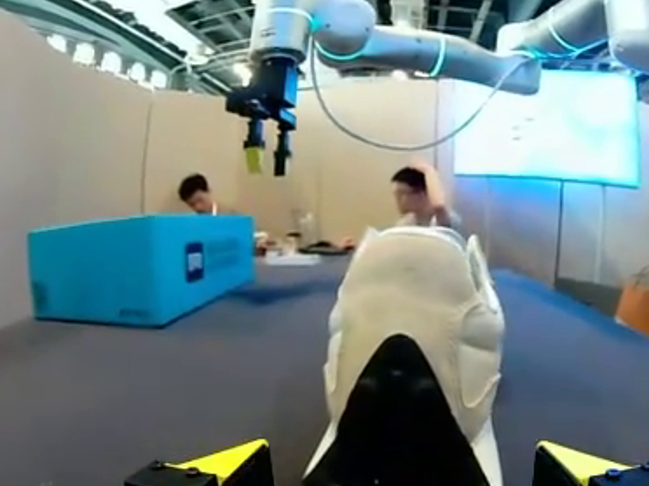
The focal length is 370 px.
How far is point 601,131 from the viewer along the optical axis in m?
1.46

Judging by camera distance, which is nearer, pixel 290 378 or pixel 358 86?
pixel 290 378

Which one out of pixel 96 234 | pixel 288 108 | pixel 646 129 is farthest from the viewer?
pixel 646 129

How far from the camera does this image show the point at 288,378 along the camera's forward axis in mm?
287

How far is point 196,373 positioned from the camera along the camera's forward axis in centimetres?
29.5

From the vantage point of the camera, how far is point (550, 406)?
0.684ft

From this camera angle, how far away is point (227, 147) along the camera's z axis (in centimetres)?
269.7

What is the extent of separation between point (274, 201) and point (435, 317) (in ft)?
8.54

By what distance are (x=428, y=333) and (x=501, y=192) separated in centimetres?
221.7

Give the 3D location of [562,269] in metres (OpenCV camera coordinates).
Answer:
(1.441, 0.117, 1.917)

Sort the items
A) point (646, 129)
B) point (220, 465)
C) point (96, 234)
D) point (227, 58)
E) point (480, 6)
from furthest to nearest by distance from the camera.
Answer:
point (227, 58)
point (480, 6)
point (646, 129)
point (96, 234)
point (220, 465)

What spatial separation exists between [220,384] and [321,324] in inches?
7.49

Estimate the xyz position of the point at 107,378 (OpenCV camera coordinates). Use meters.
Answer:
(-0.203, 0.108, 0.276)

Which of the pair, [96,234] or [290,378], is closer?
[290,378]

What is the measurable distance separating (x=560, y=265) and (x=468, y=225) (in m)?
0.64

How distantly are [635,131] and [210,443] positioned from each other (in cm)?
211.1

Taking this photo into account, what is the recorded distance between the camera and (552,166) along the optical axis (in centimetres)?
164.3

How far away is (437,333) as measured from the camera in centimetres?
11.9

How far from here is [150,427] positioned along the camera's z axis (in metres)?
0.20

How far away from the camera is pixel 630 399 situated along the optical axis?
195 millimetres

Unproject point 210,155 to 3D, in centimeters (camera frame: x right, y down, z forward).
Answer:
(-85.7, -65.6, 260.0)

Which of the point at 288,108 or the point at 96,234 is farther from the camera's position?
the point at 288,108

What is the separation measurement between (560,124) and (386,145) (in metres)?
1.18
